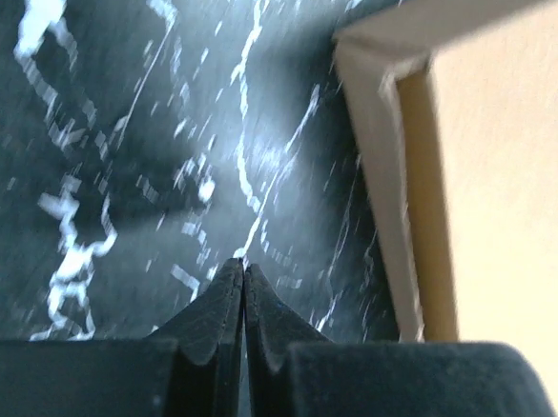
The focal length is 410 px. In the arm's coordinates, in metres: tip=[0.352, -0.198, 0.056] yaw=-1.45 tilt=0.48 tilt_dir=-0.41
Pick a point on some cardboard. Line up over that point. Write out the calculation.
Cardboard: pixel (502, 79)
Where the gripper would land: (221, 224)
Gap right in the image ≈ 0.067 m
Gap up in the image ≈ 0.067 m
Image right, in the arm's axes = (cos(yaw), sin(yaw)) = (cos(-1.45), sin(-1.45)) = (0.121, -0.993)
Image up, in the arm's axes = (-sin(yaw), cos(yaw)) = (0.993, 0.121)
Move = gap right · image right + gap up · image up = 0.067 · (0.121, -0.993) + 0.067 · (0.993, 0.121) = (0.075, -0.058) m
Goal = tip + move = (0.352, -0.198) + (0.075, -0.058) = (0.427, -0.256) m
Distance to move = √(0.075² + (-0.058)²) = 0.095 m
Lined up before moving (within 0.02 m)? 0.095 ≥ 0.02, so no
